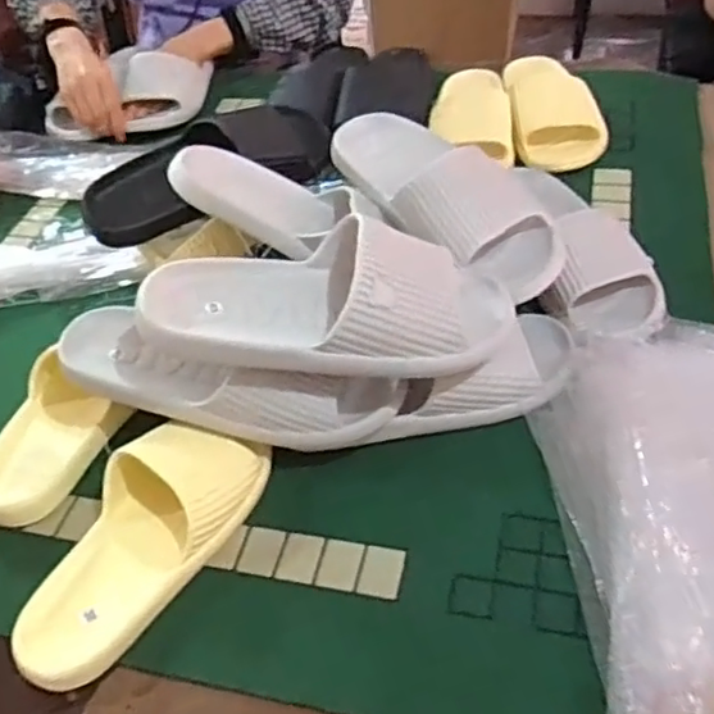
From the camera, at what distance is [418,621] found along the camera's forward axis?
0.54 meters

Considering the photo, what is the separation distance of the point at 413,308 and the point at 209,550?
23.0 centimetres

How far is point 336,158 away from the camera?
76.5 cm

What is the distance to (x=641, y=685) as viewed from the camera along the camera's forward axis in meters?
0.47

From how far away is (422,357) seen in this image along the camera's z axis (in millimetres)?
575

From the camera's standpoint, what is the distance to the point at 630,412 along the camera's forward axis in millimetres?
602

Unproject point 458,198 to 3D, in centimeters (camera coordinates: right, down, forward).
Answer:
(8.6, -13.5, 67.2)

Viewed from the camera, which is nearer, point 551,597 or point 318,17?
point 551,597

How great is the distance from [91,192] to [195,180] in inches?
5.65

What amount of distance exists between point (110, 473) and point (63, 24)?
702 mm

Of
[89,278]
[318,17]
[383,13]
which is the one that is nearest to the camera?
[89,278]

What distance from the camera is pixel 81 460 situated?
63.9cm

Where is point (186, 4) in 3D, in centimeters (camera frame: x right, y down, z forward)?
(-25.1, -51.9, 115.8)

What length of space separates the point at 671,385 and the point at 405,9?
4.987 ft

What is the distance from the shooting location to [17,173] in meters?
0.94

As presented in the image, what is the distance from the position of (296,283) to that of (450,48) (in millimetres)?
1388

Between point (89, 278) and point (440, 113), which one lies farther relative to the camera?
point (440, 113)

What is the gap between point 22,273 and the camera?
82.2 centimetres

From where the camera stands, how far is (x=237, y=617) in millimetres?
561

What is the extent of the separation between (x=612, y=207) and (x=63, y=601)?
0.61 metres

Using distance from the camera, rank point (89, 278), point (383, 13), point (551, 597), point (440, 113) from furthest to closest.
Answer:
point (383, 13)
point (440, 113)
point (89, 278)
point (551, 597)

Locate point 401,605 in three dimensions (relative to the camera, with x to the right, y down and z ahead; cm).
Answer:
(3.1, 17.2, 54.2)

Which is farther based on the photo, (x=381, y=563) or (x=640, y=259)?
(x=640, y=259)
